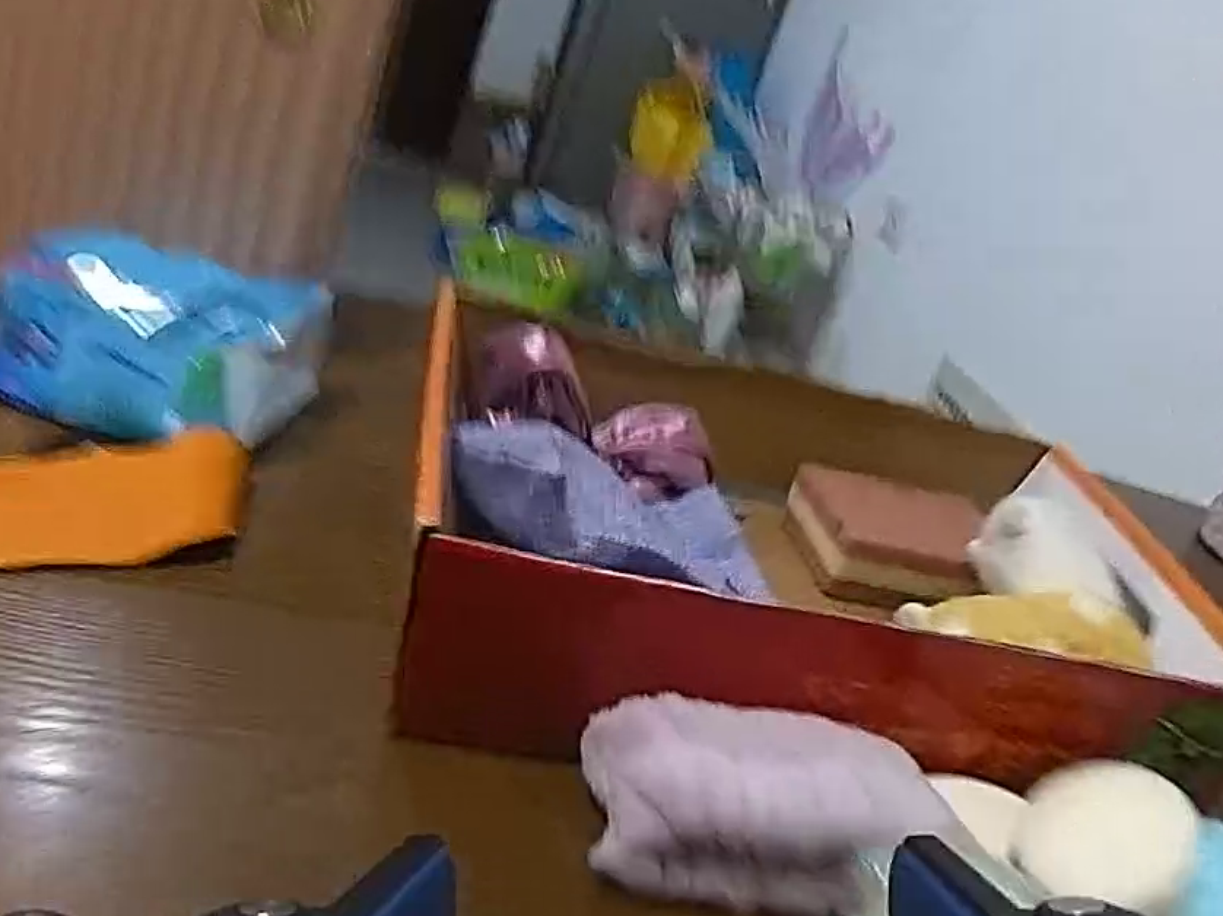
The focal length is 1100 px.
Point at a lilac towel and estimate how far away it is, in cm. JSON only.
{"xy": [743, 811], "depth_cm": 28.0}
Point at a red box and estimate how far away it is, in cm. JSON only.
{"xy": [517, 646], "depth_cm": 30.4}
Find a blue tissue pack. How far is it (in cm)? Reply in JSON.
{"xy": [111, 337], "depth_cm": 38.7}
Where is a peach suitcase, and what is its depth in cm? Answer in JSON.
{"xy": [136, 28], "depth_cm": 41.1}
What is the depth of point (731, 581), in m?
0.411
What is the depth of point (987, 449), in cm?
55.4
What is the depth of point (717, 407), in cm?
51.4
